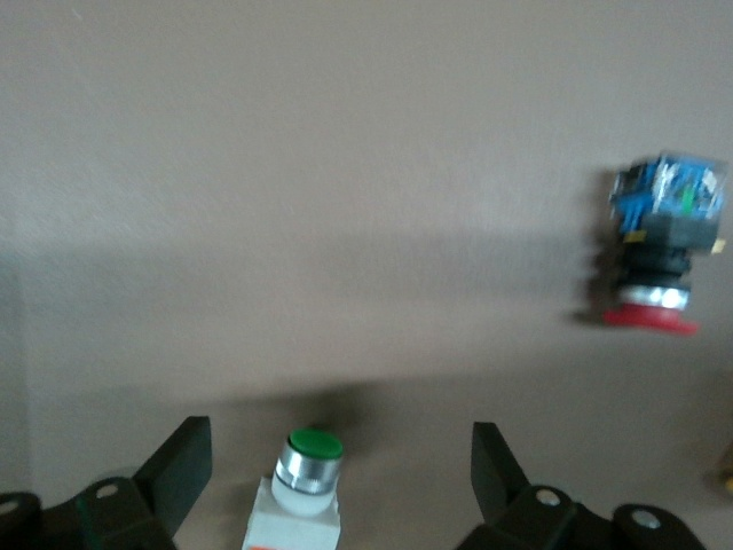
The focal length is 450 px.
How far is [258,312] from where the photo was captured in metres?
0.198

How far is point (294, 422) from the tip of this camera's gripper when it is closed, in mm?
47

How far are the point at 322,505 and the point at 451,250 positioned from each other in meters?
0.124

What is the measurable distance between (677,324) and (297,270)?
0.558 feet

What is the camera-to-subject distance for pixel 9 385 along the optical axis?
0.187m

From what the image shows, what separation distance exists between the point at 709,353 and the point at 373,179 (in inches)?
7.77

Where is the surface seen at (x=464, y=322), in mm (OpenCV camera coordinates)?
(45, 20, 211)

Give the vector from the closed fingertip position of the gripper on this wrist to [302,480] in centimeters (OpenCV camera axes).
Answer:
(-1.7, 2.0, 1.6)

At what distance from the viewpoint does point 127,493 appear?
0.348 ft

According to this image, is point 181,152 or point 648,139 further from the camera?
point 648,139

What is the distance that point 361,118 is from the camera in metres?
0.197

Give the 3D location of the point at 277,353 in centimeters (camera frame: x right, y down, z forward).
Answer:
(-4.2, 3.3, 20.1)

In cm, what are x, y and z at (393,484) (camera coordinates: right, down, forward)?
(1.1, 9.8, 21.3)

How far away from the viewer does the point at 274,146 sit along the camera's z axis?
193 millimetres

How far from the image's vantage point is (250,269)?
19.6cm

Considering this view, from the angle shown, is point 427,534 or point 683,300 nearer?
point 683,300

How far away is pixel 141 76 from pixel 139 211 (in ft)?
0.184

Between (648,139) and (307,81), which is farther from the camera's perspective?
(648,139)

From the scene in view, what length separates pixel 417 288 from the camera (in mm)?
207

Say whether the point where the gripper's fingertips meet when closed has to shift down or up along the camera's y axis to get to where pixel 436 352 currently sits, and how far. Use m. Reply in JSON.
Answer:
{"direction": "up", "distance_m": 0.028}

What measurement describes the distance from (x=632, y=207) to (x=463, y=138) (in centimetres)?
8.2

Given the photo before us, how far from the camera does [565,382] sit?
221 millimetres

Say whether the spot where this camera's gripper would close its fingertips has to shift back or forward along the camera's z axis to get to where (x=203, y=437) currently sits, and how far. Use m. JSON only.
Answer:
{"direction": "back", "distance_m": 0.020}

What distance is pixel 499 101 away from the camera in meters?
0.204

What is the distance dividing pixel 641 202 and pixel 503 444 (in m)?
0.130
